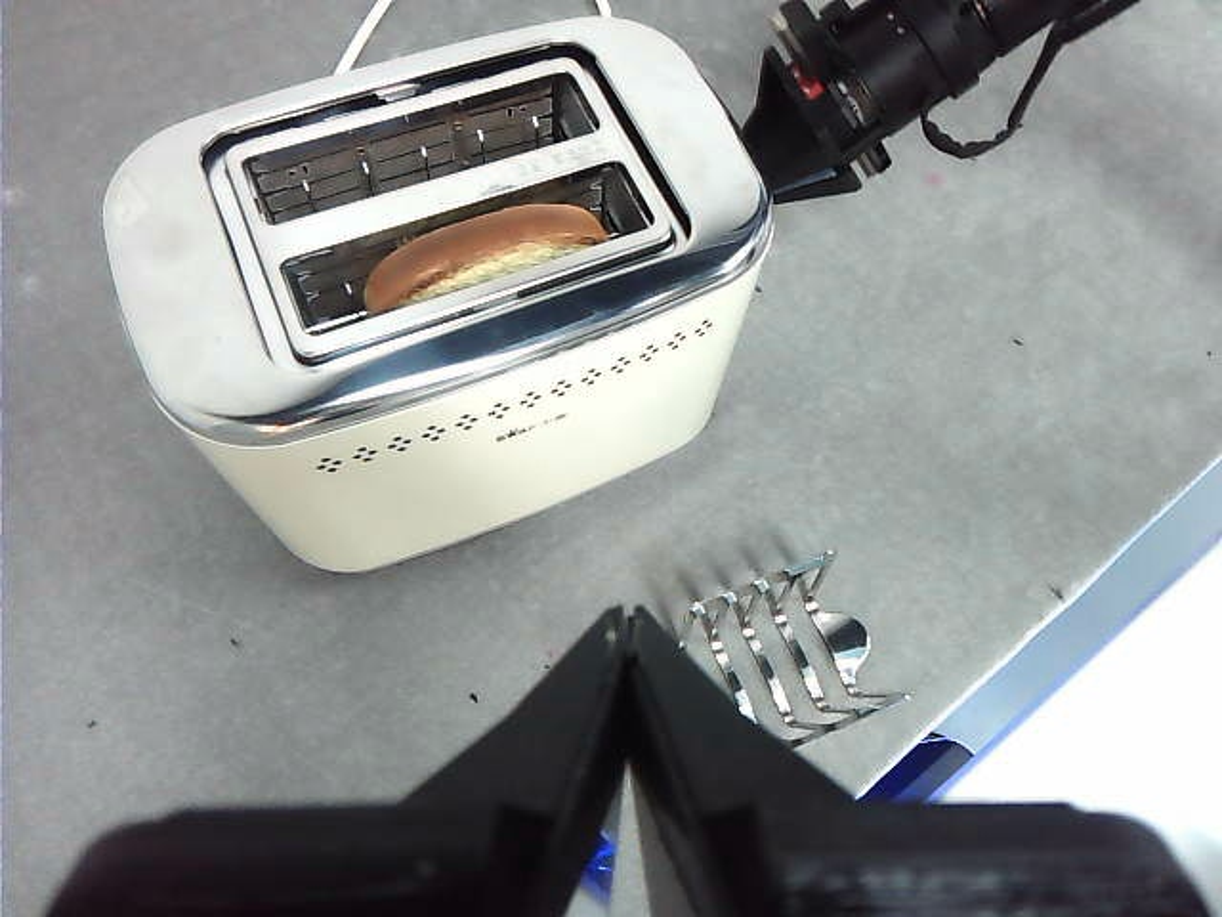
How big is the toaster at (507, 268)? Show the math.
Actual span ≈ 23.9 cm
Edge pixels: (152, 387), (762, 183)
Span in the image = sqrt((762 - 152)^2 + (387 - 183)^2) = 643 px
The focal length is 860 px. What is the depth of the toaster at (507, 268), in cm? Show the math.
Depth = focal length * actual span / span in the image = 860 * 23.9 / 643 = 32.0 cm
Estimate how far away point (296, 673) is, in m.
0.436
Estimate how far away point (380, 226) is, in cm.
32.9
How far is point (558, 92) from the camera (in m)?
0.379
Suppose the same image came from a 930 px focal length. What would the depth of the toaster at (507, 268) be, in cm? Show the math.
Depth = focal length * actual span / span in the image = 930 * 23.9 / 643 = 34.6 cm
